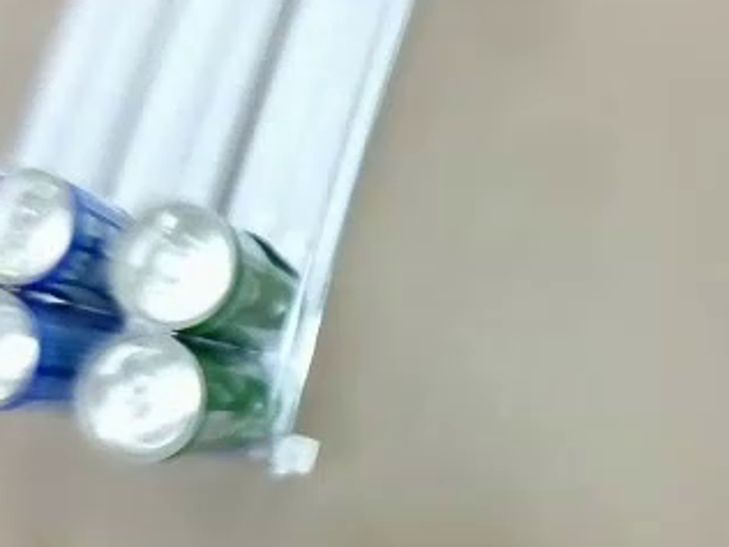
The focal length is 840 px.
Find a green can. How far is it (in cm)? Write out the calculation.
Location: (190, 273)
Opposite edges: (184, 334), (222, 220)
Size in pixels = sqrt((222 - 184)**2 + (334 - 220)**2) = 120 px
Actual size ~ 4.6 cm
Depth = focal length * actual size / size in pixels = 840 * 4.6 / 120 = 32.2 cm
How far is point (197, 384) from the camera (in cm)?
30.9
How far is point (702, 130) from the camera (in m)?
0.449
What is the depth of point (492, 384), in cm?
44.5
